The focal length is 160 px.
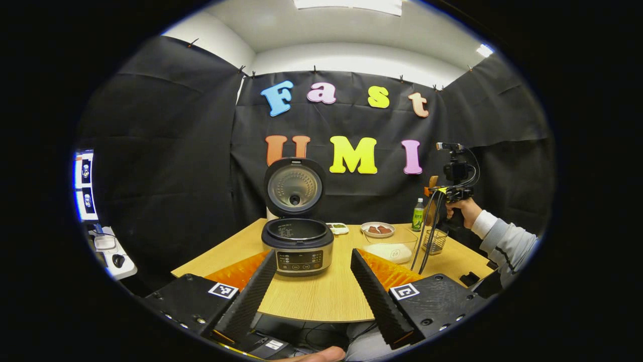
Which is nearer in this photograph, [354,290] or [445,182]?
[354,290]

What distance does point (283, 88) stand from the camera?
1.063 meters

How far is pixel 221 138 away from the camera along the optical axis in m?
0.912

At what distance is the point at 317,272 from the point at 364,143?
100.9cm

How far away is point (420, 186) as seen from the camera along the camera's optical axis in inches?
43.47

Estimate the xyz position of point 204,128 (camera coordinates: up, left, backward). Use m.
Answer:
(0.390, 0.729, -0.760)

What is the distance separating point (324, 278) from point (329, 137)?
995 millimetres

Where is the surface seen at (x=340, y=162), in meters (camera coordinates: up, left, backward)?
(0.171, -0.146, -1.118)

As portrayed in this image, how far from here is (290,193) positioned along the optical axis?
580 mm

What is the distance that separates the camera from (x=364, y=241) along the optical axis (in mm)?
692

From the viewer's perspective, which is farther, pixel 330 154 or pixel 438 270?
pixel 330 154

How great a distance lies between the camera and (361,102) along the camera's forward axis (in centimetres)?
109.4

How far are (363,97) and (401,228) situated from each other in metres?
1.139

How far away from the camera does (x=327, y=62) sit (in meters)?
1.068

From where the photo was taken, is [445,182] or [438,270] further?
[445,182]

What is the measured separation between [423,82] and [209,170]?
212.6 centimetres

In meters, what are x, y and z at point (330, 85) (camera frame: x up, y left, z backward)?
(0.902, -0.090, -1.076)

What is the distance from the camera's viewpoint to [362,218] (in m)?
1.132

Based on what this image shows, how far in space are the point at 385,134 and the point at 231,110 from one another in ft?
3.960

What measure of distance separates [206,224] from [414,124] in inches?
69.70

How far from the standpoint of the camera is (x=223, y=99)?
2.805 feet
